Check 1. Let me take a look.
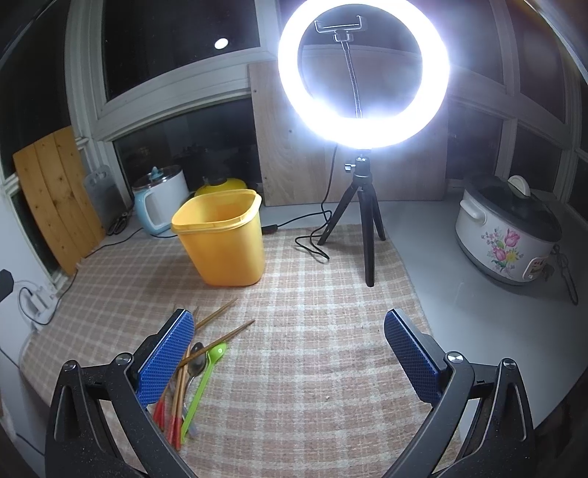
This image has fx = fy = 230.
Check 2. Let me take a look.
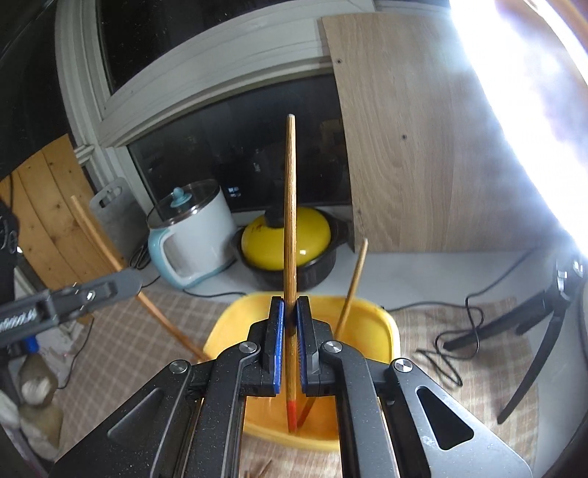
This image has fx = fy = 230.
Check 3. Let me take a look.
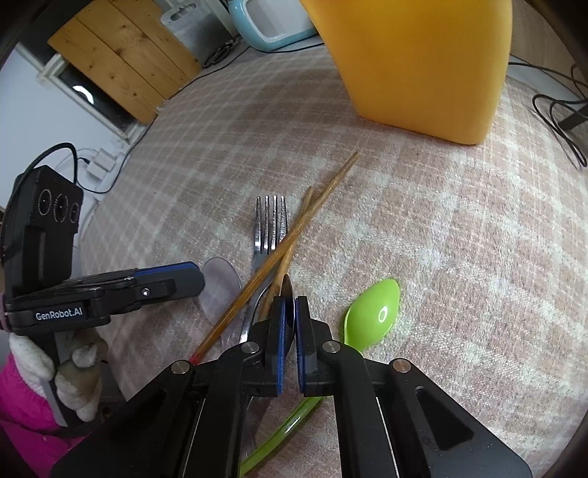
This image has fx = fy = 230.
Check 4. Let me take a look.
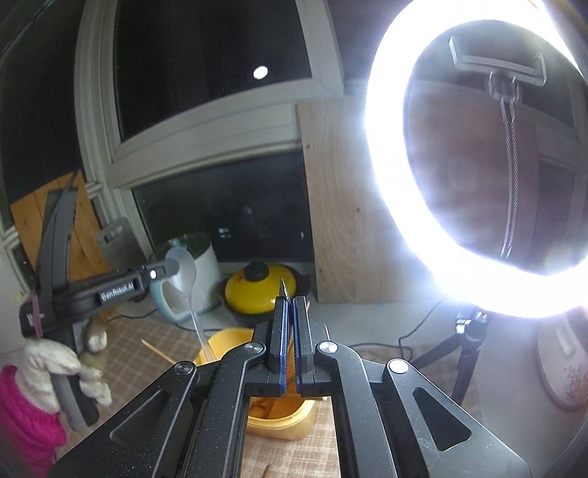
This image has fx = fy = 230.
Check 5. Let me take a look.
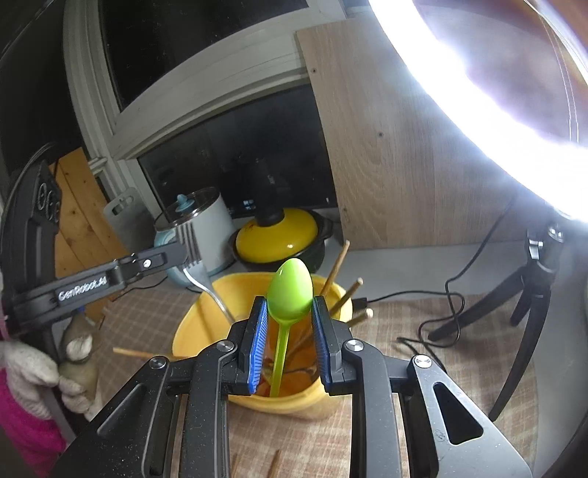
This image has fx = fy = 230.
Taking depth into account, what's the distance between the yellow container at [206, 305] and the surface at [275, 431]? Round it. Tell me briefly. It's about 17 centimeters.
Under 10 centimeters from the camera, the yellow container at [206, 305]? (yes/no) No.
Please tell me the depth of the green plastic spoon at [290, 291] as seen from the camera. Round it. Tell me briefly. Looks like 12 centimeters.
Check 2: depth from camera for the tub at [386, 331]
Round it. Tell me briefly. Roughly 14 centimeters from the viewpoint.
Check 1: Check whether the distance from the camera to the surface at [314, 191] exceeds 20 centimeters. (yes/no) Yes.
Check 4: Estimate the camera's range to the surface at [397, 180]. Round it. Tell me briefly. Roughly 16 centimeters from the viewpoint.
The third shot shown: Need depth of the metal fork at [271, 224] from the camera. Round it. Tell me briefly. Roughly 15 centimeters from the viewpoint.
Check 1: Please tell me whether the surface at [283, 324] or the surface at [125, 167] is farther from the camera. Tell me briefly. I'd go with the surface at [125, 167].
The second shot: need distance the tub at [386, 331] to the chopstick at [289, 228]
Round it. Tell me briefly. Straight line: 10 centimeters.
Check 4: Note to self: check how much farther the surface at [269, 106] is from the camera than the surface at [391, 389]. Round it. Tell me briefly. About 32 centimeters.
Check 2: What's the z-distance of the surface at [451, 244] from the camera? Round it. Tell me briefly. 33 centimeters.
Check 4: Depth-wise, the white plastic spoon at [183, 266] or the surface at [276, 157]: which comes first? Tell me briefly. Should be the white plastic spoon at [183, 266].
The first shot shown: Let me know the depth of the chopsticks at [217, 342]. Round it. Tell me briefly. Approximately 29 centimeters.
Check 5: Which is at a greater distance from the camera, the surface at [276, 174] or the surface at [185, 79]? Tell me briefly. The surface at [276, 174], I'd say.
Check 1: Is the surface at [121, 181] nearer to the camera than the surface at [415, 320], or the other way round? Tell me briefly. Going with the surface at [415, 320].
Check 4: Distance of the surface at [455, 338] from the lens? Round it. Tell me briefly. 18 centimeters or so.
